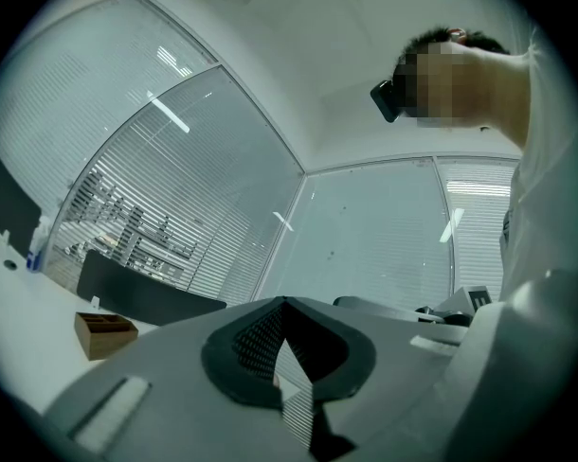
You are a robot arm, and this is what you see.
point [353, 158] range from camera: 117.7 centimetres
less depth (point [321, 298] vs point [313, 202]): Point [321, 298]
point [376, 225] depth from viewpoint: 80.2 centimetres
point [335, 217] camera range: 99.2 centimetres
